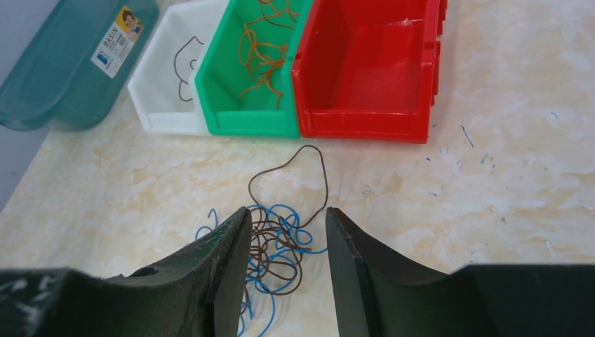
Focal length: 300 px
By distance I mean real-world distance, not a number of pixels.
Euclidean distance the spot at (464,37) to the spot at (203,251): 341 mm.
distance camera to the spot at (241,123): 337 mm.
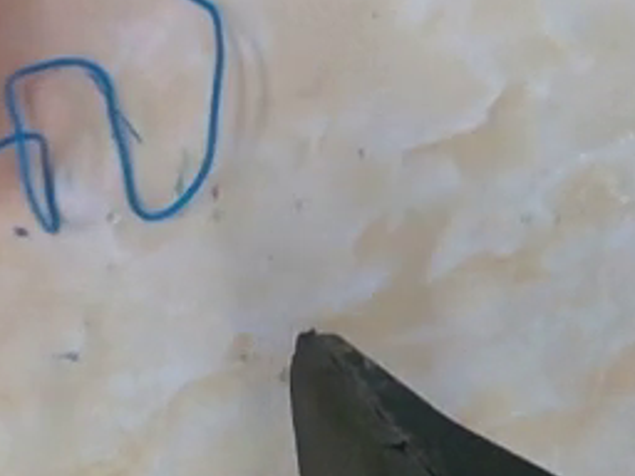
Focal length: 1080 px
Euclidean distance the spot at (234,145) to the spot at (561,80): 73 mm.
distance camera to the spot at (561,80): 239 mm.
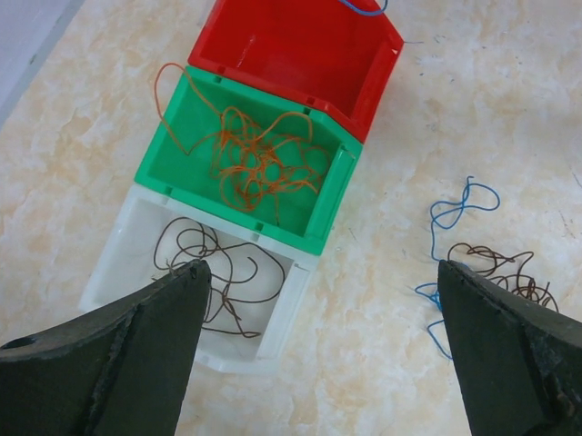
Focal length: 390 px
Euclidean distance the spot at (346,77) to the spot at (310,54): 50 mm.
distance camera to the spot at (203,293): 142 mm.
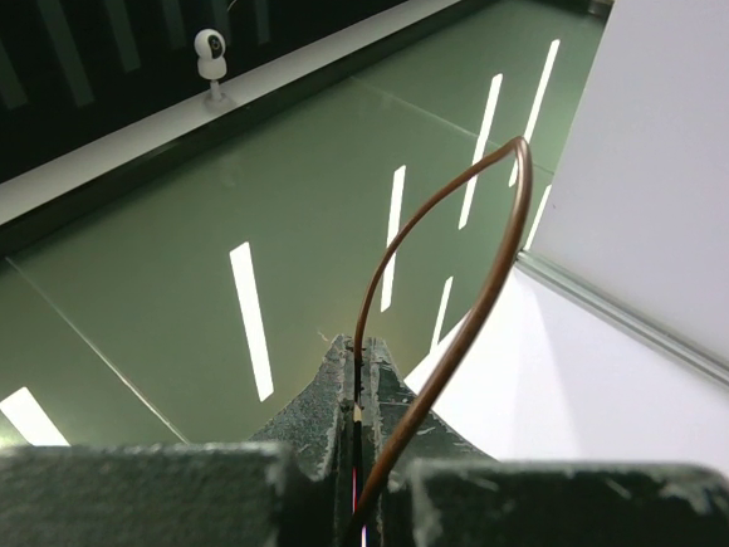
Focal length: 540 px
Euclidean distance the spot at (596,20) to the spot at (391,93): 1230 mm.
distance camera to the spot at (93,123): 1409 mm.
